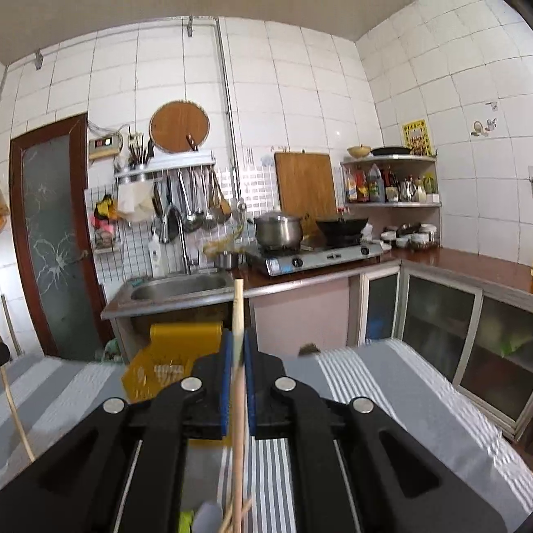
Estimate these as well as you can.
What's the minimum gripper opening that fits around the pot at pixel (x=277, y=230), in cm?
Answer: 23.7cm
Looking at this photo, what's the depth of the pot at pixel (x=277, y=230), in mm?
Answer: 1211mm
